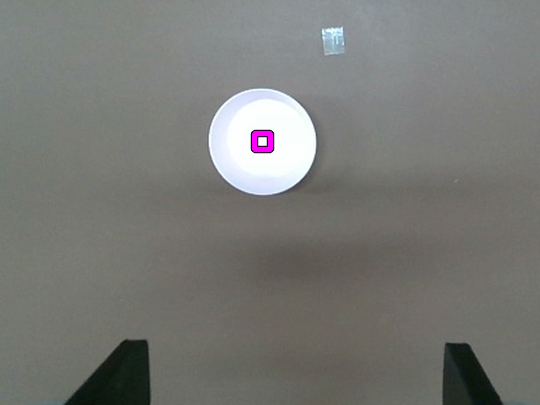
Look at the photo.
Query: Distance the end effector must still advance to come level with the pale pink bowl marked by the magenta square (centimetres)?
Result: 44 centimeters
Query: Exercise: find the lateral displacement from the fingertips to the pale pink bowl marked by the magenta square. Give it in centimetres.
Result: 7 centimeters to the left
